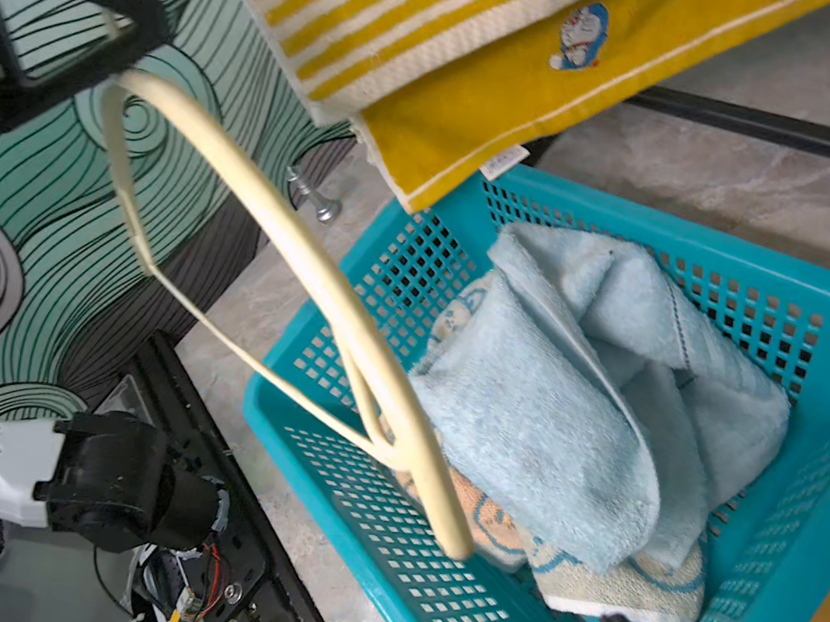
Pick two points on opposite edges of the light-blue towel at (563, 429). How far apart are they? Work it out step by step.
True span ≈ 15.8 cm
Opposite edges: (499, 504), (681, 293)
Apparent span = sqrt((681 - 499)^2 + (504 - 293)^2) = 279 px
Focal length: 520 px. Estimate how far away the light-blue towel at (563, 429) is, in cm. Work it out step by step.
Depth = focal length * true span / apparent span = 520 * 15.8 / 279 = 29.4 cm
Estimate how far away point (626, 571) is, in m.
0.28
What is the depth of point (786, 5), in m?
0.34
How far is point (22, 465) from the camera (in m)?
0.37
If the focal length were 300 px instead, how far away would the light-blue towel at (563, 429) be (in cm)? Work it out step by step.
Depth = focal length * true span / apparent span = 300 * 15.8 / 279 = 17.0 cm
